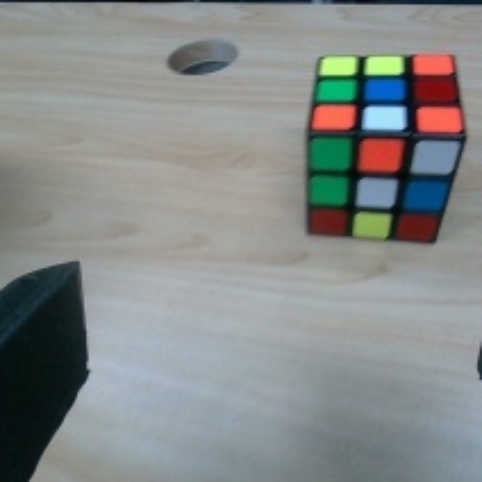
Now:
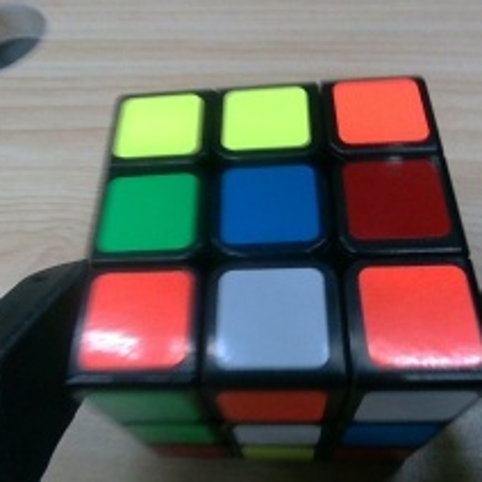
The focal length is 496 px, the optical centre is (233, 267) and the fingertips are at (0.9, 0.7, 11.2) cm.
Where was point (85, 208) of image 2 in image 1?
[265, 137]
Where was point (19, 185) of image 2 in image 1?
[227, 125]
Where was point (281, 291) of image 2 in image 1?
[388, 111]
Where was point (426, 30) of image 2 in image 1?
[473, 66]
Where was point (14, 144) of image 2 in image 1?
[222, 106]
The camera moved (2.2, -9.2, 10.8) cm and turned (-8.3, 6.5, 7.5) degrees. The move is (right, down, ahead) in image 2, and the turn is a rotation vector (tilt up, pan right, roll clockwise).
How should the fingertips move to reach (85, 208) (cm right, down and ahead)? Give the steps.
Same point in image 1: (265, 137)
Lens distortion: small
Without the rotation = (265, 137) rotated by (8.3, -6.5, -7.5) degrees = (186, 57)
Shift in y = 57 - 208 = -151 px
Pixels from centre = 57 - 267 = -210 px
Depth = (focal length * move down - pixels from centre * move ahead) / shift = (496 * (-9.2) - (-210) * 10.8) / (-151) = (-4563.2 - (-2268)) / (-151) = -2295.2 / (-151) = 15.2 cm
Right of the camera = (x - centre x) * depth / focal length = (85 - 233) * 15.2 / 496 = -4.5 cm
Down from the camera = (y - centre y) * depth / focal length = (208 - 267) * 15.2 / 496 = -1.8 cm
From the fingertips = (right, down, depth) - fingertips = (-4.5, -1.8, 15.2) - (0.9, 0.7, 11.2) = (-5.4, -2.5, 4.0) cm
Between the fingers? no
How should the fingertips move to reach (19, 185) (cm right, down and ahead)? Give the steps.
Same point in image 1: (227, 125)
Lens distortion: small
Without the rotation = (227, 125) rotated by (8.3, -6.5, -7.5) degrees = (144, 47)
Shift in y = 47 - 185 = -138 px
Pixels from centre = 47 - 267 = -220 px
Depth = (focal length * move down - pixels from centre * move ahead) / shift = (496 * (-9.2) - (-220) * 10.8) / (-138) = (-4563.2 - (-2376)) / (-138) = -2187.2 / (-138) = 15.8 cm
Right of the camera = (x - centre x) * depth / focal length = (19 - 233) * 15.8 / 496 = -6.8 cm
Down from the camera = (y - centre y) * depth / focal length = (185 - 267) * 15.8 / 496 = -2.6 cm
From the fingertips = (right, down, depth) - fingertips = (-6.8, -2.6, 15.8) - (0.9, 0.7, 11.2) = (-7.7, -3.3, 4.6) cm
Between the fingers? no
